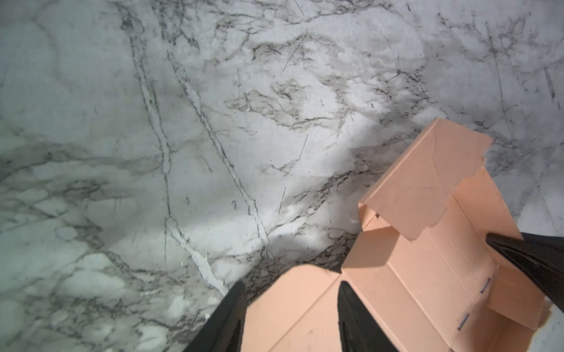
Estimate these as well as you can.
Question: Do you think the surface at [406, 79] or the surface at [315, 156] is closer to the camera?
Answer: The surface at [315, 156]

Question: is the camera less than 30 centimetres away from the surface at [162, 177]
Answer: Yep

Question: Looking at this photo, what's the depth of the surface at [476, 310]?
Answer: Approximately 20.0 centimetres

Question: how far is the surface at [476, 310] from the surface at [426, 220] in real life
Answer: Approximately 16.3 centimetres

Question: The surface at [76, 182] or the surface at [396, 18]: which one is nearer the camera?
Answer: The surface at [76, 182]

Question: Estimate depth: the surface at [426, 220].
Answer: Approximately 12.5 centimetres

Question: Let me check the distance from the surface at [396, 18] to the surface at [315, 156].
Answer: Approximately 16.4 centimetres

